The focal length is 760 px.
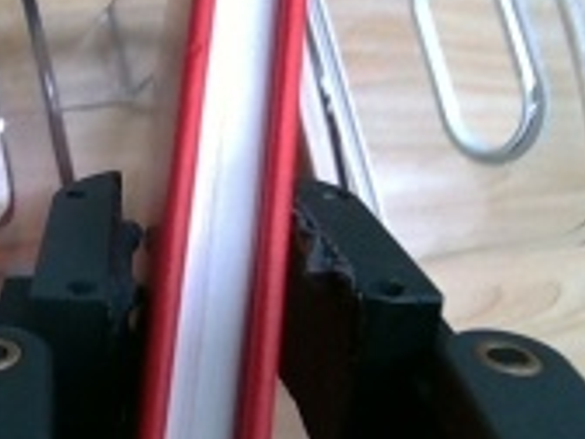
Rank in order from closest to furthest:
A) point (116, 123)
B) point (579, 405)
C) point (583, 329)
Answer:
point (579, 405), point (116, 123), point (583, 329)

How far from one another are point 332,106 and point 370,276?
14.6cm

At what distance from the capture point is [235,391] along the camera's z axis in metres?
0.084

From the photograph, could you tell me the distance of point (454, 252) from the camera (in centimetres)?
40.1

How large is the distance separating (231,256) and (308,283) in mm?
11

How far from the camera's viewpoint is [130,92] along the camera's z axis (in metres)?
0.330

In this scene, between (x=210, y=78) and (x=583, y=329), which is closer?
(x=210, y=78)

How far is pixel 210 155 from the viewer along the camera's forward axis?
0.089 metres

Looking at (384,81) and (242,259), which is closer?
(242,259)

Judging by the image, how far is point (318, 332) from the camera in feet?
0.295

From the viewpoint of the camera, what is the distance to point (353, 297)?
8.1cm

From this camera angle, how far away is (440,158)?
16.32 inches

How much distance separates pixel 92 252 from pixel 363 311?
0.030m

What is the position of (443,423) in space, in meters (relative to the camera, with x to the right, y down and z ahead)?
(0.014, 0.019, 0.077)

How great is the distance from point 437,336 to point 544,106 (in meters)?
0.192

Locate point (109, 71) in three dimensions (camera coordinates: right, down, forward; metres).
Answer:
(-0.081, -0.066, 0.326)

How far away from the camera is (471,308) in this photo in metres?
0.408

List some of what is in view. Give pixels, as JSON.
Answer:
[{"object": "clear plastic book holder", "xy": [503, 54]}]
